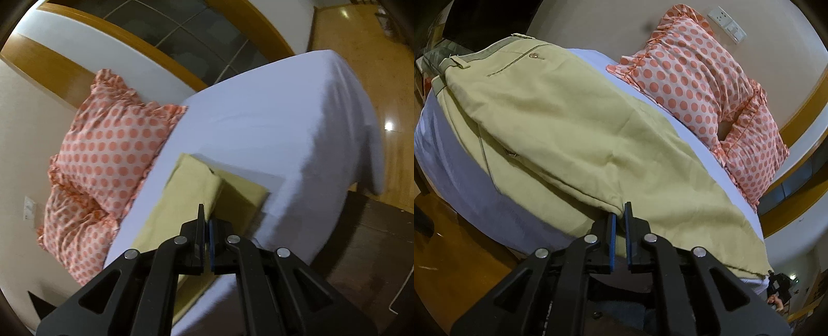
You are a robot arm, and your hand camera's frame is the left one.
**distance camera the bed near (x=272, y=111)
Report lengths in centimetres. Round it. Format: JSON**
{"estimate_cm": 17}

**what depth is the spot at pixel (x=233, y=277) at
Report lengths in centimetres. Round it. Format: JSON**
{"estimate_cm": 11}

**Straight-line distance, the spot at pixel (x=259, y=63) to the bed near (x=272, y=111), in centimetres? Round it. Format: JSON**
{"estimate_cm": 147}

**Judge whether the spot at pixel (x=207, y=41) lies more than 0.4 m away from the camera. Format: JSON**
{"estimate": true}

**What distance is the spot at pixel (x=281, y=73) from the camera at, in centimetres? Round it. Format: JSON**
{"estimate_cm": 19}

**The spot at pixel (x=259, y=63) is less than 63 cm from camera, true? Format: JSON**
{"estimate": false}

